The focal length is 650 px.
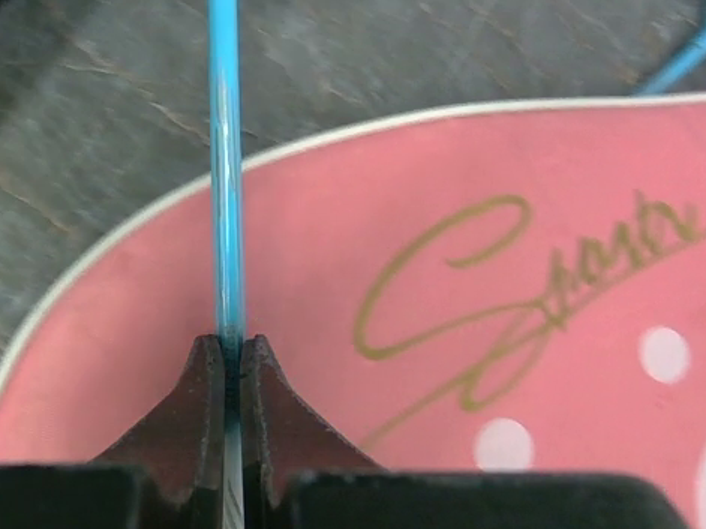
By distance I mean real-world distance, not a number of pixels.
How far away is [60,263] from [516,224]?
5.37 inches

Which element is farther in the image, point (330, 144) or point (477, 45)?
point (477, 45)

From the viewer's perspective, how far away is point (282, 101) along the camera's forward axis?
214mm

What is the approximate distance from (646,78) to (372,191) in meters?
0.17

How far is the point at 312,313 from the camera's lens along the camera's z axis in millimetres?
176

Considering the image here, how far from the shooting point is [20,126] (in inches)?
6.87

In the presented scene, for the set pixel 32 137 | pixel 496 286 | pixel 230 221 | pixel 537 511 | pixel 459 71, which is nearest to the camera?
pixel 537 511

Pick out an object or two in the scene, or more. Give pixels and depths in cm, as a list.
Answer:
- pink racket bag [510, 303]: 20.3 cm

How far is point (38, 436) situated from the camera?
0.505ft

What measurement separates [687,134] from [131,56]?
0.611 ft

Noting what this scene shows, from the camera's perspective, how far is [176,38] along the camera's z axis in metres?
0.20

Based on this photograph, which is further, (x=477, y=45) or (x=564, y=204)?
(x=477, y=45)

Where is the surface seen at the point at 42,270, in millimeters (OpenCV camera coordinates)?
(-90, 2, 177)

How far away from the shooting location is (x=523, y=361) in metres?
0.20

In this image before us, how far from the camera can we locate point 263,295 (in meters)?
0.17

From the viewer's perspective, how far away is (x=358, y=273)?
18.2cm

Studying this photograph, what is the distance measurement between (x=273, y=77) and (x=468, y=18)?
82 millimetres

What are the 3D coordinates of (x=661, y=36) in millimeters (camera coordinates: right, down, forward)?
(126, -95, 296)
